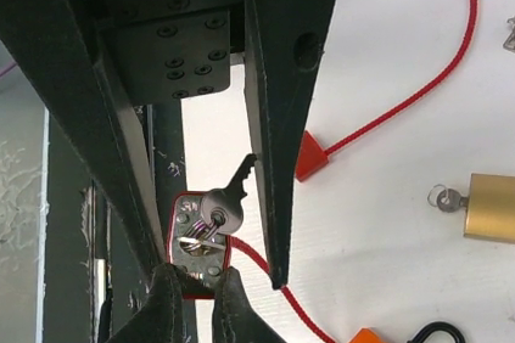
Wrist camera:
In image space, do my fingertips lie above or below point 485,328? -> above
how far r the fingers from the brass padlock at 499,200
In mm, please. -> 285 millimetres
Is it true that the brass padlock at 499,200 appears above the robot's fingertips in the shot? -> yes
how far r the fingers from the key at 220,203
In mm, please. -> 25 millimetres
